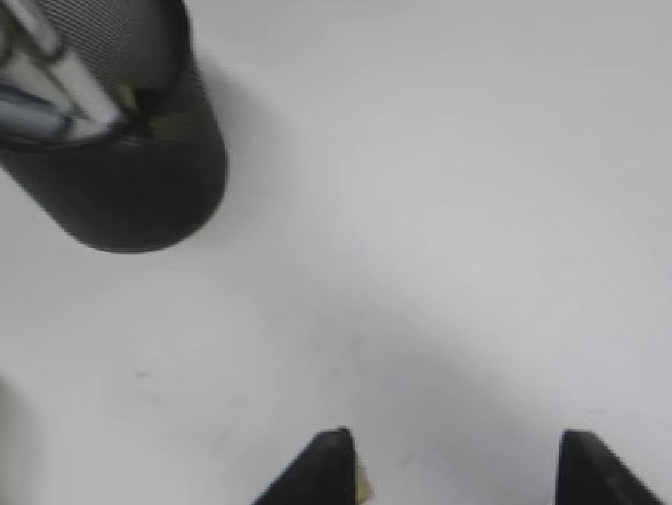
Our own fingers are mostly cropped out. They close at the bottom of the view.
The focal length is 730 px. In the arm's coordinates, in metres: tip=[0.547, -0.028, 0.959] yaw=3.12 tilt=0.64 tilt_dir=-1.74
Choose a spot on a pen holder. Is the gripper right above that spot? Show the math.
Pen holder: at (131, 189)
Going straight down, the gripper lands at: (398, 490)
Error right in the picture ≈ -0.101 m
Error up in the picture ≈ 0.105 m
Picture right, in the arm's axes = (cos(yaw), sin(yaw)) = (cos(3.12), sin(3.12)) = (-1.000, 0.022)
Picture up, in the arm's axes = (-sin(yaw), cos(yaw)) = (-0.022, -1.000)
Move = error right × picture right + error up × picture up = -0.101 × (-1.000, 0.022) + 0.105 × (-0.022, -1.000) = (0.099, -0.107) m
New position = tip + move = (0.547, -0.028) + (0.099, -0.107) = (0.646, -0.135) m
Distance to move = √(0.099² + (-0.107)²) = 0.146 m
Lined up (within 0.02 m)? 0.146 ≥ 0.02, so no
